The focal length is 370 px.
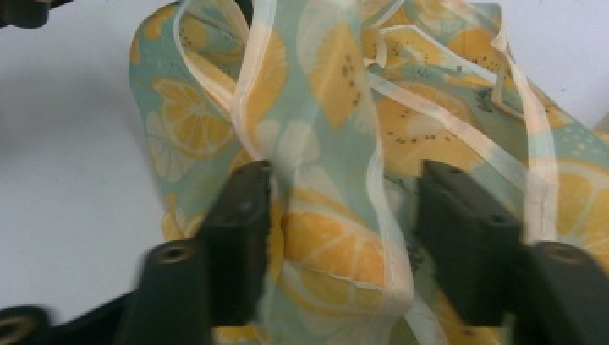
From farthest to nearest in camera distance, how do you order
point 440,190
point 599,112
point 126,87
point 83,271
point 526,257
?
1. point 126,87
2. point 599,112
3. point 83,271
4. point 440,190
5. point 526,257

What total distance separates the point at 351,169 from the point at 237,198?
2.8cm

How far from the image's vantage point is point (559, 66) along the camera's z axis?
25.9cm

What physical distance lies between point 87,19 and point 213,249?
0.338 meters

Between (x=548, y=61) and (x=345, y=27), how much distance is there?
24.2 cm

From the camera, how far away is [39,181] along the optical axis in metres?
0.237

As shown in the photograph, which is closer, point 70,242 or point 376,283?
point 376,283

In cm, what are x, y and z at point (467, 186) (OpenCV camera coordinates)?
(3.8, 0.3, 8.4)

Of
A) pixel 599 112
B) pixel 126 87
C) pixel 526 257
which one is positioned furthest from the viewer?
pixel 126 87

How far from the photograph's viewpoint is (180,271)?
0.202 feet

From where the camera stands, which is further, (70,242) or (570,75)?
(570,75)

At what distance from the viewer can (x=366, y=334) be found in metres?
0.078

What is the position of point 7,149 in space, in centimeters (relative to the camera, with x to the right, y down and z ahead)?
(-20.0, -1.5, 25.2)

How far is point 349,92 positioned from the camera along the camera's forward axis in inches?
3.65

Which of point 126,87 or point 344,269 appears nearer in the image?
point 344,269

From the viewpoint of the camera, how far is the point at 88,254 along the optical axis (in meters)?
0.209

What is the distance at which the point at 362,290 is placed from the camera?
7.2 centimetres

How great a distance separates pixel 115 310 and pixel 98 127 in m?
0.230

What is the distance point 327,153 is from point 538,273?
0.048m

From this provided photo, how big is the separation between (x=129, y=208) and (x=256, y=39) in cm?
16.6

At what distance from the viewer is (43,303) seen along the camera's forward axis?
19.7 centimetres

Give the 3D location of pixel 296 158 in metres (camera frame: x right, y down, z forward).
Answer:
(-0.002, -0.003, 0.086)

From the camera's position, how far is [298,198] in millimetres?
81
